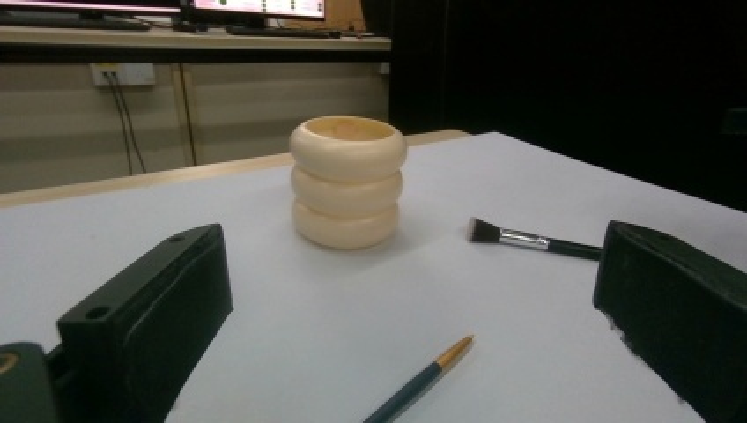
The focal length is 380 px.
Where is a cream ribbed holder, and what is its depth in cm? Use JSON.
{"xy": [349, 148], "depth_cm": 29.6}
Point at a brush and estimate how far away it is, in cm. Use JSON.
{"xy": [483, 233], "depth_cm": 36.6}
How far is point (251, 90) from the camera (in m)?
1.525
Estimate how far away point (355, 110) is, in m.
1.880
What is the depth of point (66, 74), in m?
1.147
